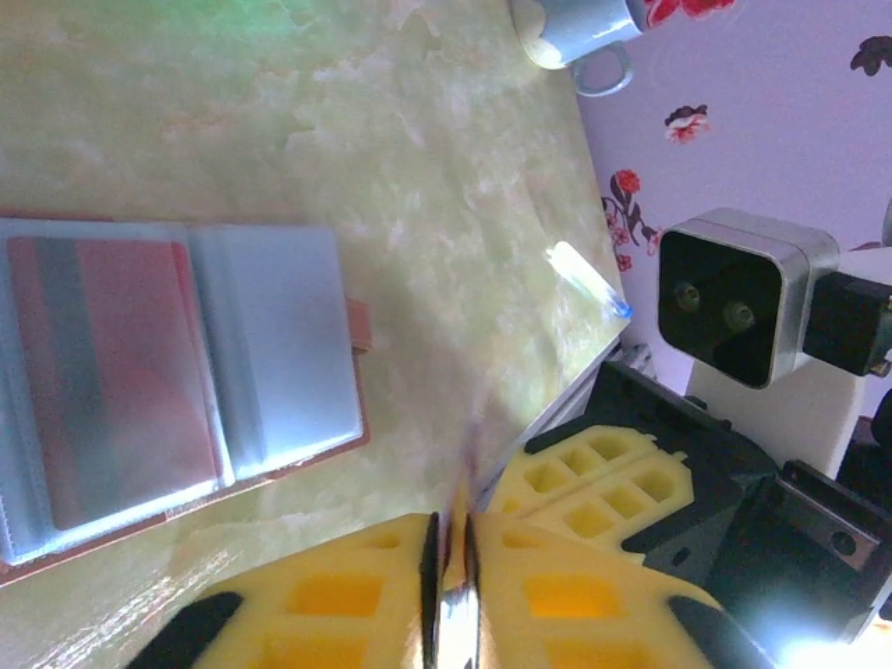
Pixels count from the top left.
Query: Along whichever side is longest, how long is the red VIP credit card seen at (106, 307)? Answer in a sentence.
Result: The estimate for the length of the red VIP credit card seen at (106, 307) is 84 mm.
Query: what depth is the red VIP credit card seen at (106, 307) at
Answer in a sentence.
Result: The z-distance from the camera to the red VIP credit card seen at (106, 307) is 171 mm.
